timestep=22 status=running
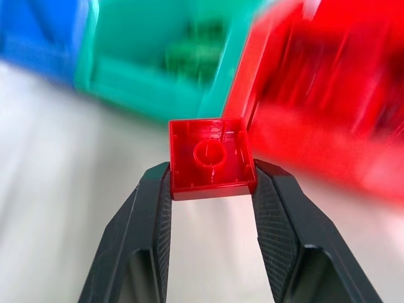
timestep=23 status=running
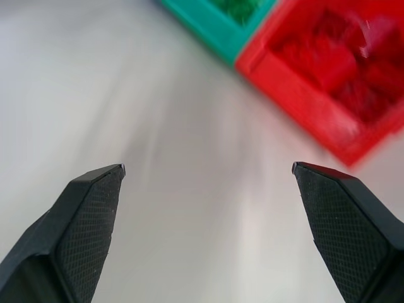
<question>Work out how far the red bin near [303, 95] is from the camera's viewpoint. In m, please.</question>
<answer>~0.187 m</answer>
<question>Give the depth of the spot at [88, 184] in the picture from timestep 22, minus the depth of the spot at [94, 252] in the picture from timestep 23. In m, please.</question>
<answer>0.102 m</answer>
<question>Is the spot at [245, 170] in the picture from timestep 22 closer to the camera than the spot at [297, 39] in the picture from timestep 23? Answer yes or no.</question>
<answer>Yes</answer>
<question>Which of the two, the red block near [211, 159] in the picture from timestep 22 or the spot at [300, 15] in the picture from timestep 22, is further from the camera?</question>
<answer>The spot at [300, 15] in the picture from timestep 22</answer>
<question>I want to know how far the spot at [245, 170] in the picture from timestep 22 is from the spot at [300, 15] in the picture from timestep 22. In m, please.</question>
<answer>~0.146 m</answer>
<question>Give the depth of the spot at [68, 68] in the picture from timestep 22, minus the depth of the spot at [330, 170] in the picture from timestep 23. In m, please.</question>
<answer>0.095 m</answer>
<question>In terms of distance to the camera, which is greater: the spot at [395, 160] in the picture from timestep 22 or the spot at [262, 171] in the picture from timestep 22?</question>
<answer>The spot at [395, 160] in the picture from timestep 22</answer>
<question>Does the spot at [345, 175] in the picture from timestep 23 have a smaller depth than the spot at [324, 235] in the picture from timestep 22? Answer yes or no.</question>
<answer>No</answer>
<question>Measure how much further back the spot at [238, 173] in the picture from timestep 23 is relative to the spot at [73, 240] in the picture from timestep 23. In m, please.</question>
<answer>~0.135 m</answer>
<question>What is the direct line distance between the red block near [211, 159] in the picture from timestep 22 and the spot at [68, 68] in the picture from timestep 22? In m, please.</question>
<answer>~0.145 m</answer>
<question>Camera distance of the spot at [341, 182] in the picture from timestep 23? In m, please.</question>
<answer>~0.074 m</answer>
